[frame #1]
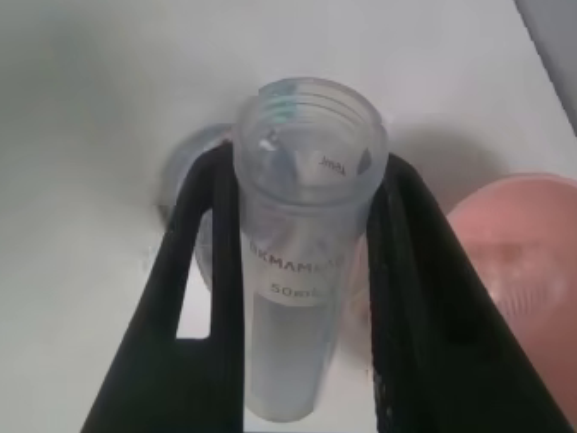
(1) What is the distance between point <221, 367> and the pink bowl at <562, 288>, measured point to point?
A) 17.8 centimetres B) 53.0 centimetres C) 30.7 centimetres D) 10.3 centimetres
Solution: C
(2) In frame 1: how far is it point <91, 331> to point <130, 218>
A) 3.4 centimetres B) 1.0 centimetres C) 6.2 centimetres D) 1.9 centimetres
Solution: C
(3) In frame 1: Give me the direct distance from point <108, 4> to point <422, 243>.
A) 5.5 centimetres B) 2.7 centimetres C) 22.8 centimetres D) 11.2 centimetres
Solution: C
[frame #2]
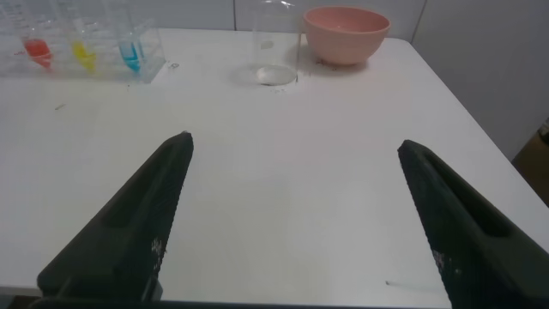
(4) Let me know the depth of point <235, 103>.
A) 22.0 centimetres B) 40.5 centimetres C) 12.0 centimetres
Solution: B
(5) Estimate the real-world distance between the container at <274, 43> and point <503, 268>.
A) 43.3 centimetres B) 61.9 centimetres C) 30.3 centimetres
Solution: A
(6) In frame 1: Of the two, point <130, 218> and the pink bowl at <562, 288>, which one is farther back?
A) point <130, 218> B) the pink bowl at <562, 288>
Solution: B
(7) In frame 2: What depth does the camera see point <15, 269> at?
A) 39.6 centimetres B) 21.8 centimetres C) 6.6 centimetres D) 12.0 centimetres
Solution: B
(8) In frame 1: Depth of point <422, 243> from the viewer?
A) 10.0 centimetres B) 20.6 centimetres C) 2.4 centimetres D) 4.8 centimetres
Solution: A
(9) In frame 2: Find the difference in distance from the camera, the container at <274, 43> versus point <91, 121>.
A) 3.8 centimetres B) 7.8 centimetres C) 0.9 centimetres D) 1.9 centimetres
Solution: B
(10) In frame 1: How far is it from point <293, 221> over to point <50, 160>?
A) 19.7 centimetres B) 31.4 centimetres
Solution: A
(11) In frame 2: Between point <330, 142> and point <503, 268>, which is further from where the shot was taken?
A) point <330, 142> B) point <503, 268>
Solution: A
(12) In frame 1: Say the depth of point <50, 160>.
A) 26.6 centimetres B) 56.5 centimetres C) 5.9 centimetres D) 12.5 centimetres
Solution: A
